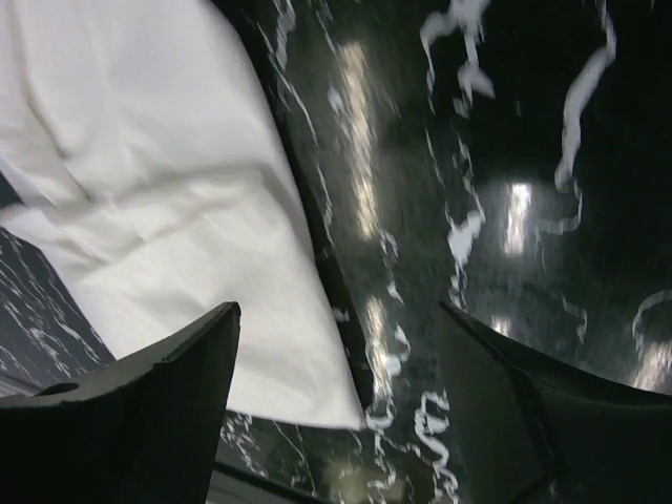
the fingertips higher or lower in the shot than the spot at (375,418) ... Higher.
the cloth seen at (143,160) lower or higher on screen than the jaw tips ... Higher.
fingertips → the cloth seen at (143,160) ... 154 millimetres.
